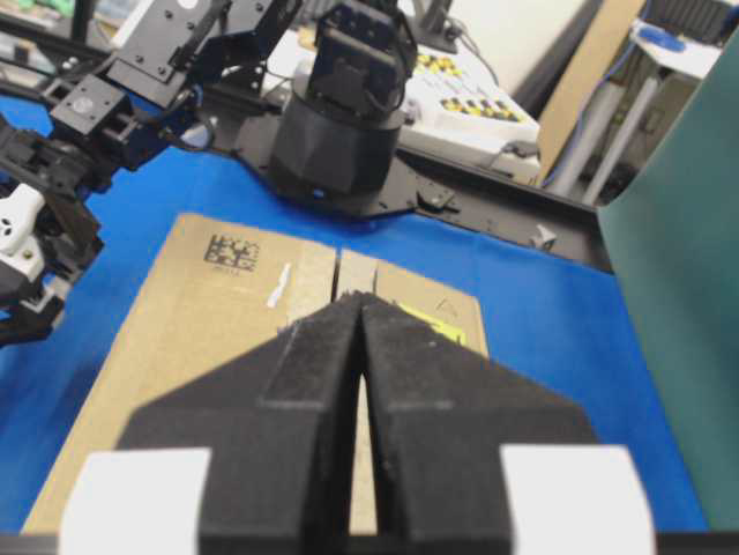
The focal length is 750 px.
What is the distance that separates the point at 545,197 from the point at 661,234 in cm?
19.6

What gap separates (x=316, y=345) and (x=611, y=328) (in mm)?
688

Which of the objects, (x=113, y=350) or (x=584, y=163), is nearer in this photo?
(x=113, y=350)

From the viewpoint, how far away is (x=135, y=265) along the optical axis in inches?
23.50

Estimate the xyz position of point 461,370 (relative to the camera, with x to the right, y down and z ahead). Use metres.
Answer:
(0.014, 0.012, 0.108)

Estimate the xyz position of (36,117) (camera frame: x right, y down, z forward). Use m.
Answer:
(-0.326, -0.169, 0.745)

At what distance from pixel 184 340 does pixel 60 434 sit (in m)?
0.122

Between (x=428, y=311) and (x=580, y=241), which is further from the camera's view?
(x=580, y=241)

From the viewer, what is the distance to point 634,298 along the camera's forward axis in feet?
2.591

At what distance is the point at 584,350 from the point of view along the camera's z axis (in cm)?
70.7

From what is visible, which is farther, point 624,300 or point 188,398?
point 624,300

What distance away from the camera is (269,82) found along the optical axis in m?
1.021

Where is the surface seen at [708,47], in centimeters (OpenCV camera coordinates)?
(140.2, -97.5, 305.5)

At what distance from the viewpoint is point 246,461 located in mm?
82

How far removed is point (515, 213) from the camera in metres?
0.931

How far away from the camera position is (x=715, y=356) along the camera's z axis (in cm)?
62.8

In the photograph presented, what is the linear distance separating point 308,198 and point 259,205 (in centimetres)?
5.0

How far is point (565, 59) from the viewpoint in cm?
289.9

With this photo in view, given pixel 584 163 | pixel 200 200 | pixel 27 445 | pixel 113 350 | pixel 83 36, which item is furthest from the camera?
pixel 584 163

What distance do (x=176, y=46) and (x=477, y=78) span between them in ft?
3.681

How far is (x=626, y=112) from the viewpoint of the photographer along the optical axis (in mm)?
3014

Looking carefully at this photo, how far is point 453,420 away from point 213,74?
1.450 ft

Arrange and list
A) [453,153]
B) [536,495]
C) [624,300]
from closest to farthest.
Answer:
[536,495], [624,300], [453,153]
